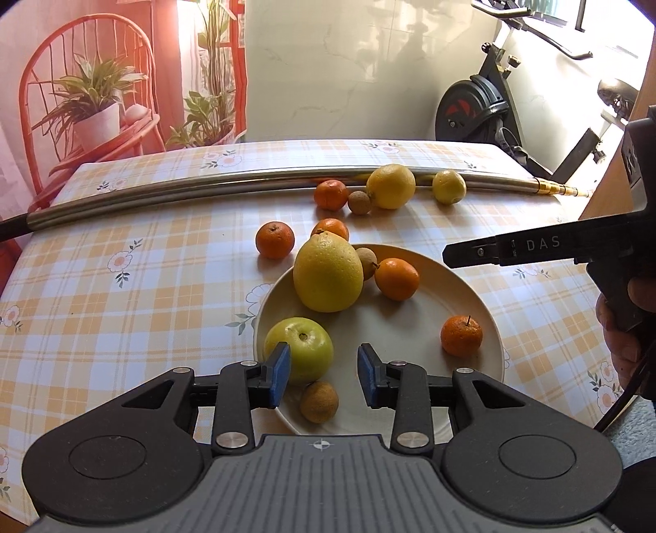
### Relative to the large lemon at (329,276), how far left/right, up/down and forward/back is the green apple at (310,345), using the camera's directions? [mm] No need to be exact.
12 to the left; 44 down; 33 back

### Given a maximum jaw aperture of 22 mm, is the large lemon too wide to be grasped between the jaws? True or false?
True

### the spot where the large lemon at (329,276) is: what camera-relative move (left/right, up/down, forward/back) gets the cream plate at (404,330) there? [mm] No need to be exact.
65 to the left; 46 up; 27 back

